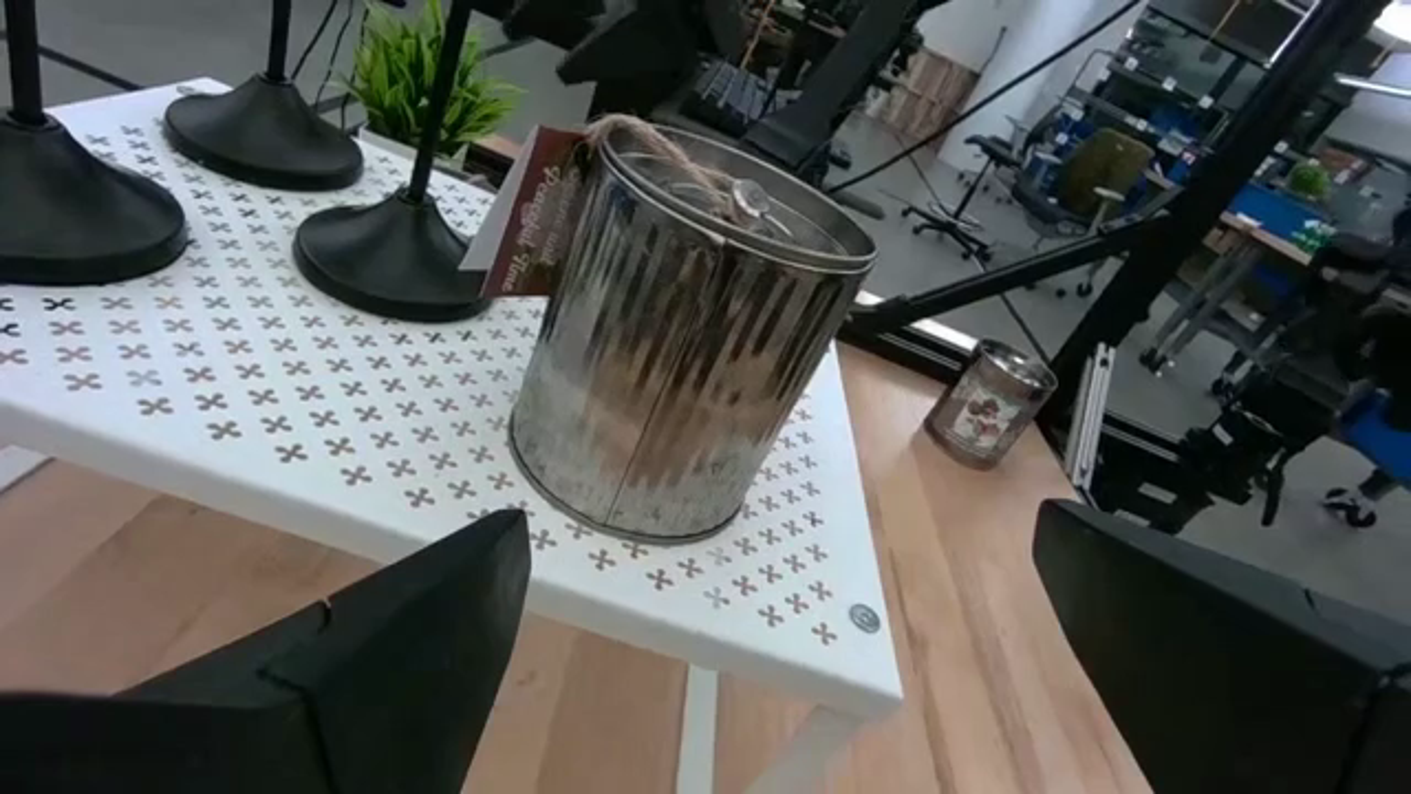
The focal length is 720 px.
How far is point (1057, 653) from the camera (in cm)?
46.2
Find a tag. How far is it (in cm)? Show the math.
Location: (521, 241)
Edges: (497, 295), (573, 131)
Span in pixels = √((573 − 497)² + (295 − 131)²) = 181 px
Real span ≈ 5.0 cm
Distance from the camera = focal length × real span ÷ span in pixels = 720 × 5.0 ÷ 181 = 19.9 cm
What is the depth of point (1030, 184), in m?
4.40
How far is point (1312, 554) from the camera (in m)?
2.96
